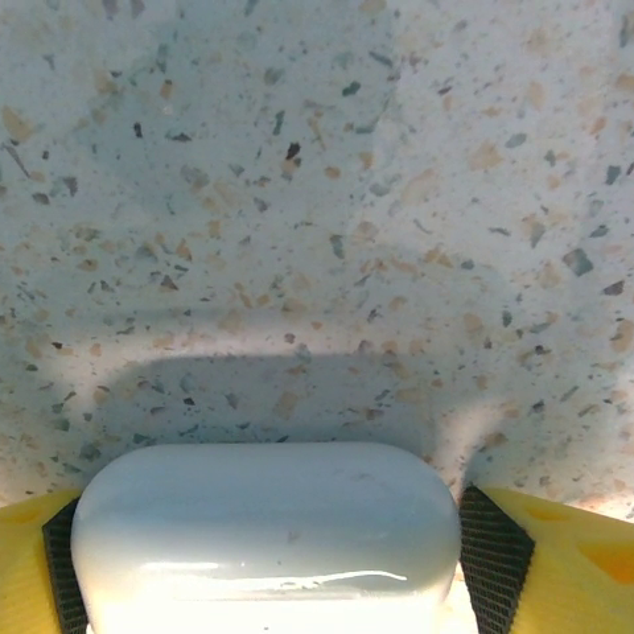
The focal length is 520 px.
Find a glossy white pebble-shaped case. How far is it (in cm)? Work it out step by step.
Pixel: (264, 530)
Endpoints: (71, 538), (460, 538)
Size in pixels = 460 - 71 = 389 px
True size ≈ 5.7 cm
Distance = focal length × true size / size in pixels = 520 × 5.7 / 389 = 7.6 cm
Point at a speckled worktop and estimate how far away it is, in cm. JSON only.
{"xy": [271, 198], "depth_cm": 7.2}
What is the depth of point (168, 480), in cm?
7.4
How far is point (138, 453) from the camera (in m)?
0.080
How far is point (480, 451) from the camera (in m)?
0.089
